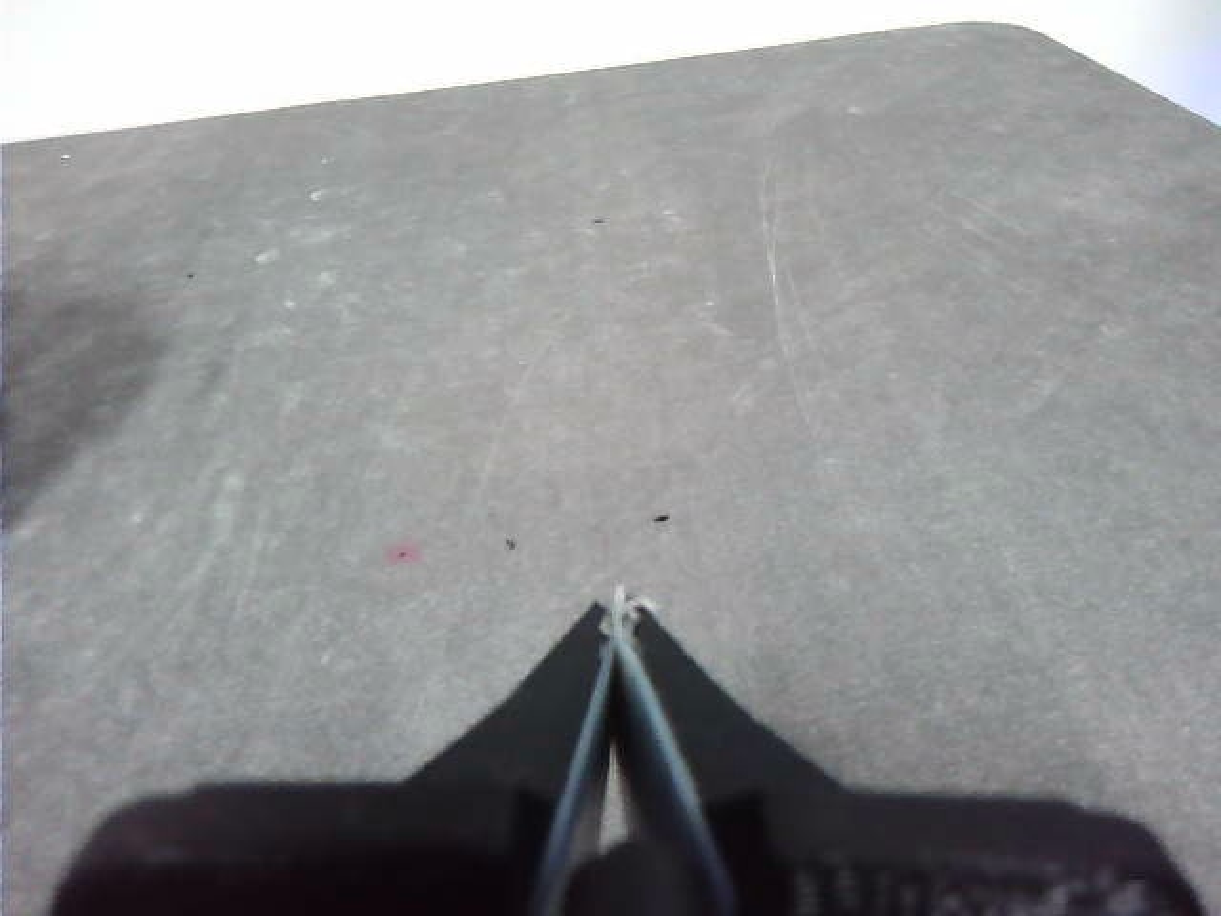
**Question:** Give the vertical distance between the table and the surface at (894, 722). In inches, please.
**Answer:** 0.0 inches

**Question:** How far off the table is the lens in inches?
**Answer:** 8.1 inches

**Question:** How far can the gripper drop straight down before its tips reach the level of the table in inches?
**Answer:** 3.9 inches

